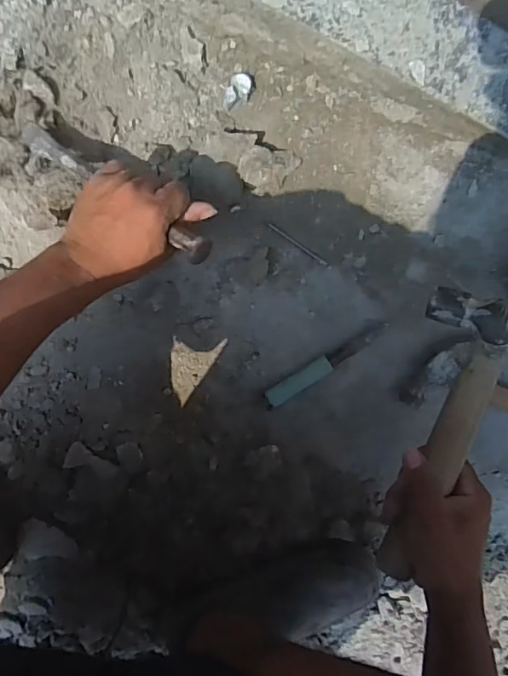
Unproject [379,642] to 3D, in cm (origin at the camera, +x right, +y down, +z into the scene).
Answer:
(17.2, 41.7, 66.8)

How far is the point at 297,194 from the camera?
0.512 meters

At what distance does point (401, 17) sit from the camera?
15.41 inches

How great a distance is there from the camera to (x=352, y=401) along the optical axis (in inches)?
21.77

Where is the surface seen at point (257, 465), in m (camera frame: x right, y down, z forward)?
(0.004, 0.145, 0.554)

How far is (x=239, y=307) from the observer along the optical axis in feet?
1.732

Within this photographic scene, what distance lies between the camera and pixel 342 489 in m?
0.577

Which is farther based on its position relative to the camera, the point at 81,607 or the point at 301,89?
the point at 81,607

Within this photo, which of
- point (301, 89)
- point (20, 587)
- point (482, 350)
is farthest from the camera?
point (20, 587)

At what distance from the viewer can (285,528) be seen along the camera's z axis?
0.581 metres

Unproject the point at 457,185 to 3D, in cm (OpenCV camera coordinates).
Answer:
(21.4, -16.1, 51.3)

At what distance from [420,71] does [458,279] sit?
22.1cm

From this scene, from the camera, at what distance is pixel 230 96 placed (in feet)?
1.604

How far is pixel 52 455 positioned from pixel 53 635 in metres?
0.251

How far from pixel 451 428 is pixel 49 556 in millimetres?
488

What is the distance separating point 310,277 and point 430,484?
9.30 inches

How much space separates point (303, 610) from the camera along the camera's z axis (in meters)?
0.570

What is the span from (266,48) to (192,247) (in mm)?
232

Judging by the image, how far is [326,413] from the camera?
0.561 meters

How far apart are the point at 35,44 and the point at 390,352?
0.471m

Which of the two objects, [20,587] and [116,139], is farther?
[20,587]

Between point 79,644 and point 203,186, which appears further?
point 79,644

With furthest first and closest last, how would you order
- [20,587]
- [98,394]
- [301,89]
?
[20,587]
[98,394]
[301,89]
